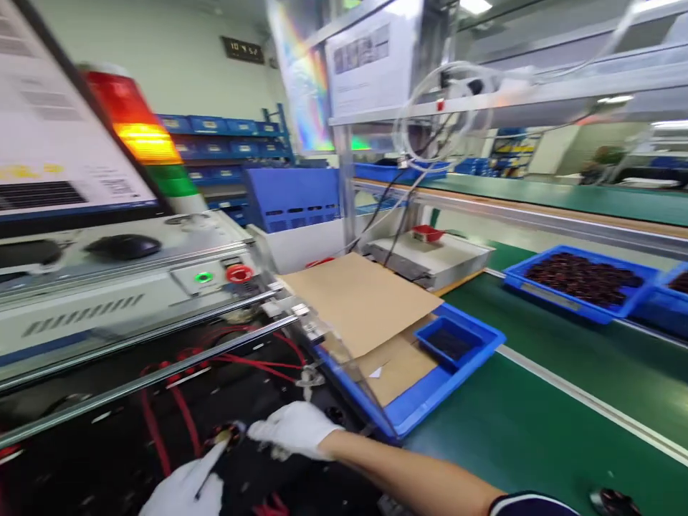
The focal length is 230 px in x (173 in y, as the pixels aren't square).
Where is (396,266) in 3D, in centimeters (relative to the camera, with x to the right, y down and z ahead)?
(22.8, 5.0, 93.1)

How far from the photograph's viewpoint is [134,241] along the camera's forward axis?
0.364m

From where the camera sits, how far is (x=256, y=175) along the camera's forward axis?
750 mm

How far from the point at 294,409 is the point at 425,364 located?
321 mm

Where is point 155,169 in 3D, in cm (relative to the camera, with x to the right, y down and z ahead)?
(-30.3, -19.1, 41.2)

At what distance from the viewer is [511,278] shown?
0.862 metres

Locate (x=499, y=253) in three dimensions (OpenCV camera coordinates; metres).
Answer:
(1.062, -0.038, 1.423)

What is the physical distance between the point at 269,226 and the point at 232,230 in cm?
39.4

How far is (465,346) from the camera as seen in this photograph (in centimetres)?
55.5

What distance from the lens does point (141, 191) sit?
14.56 inches

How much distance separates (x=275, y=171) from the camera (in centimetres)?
77.9

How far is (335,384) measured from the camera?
18.79 inches

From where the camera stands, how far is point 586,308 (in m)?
0.662

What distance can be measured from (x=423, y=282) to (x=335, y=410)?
0.573 meters

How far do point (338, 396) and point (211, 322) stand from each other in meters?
0.477

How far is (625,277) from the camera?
82.9cm

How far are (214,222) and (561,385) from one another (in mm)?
926
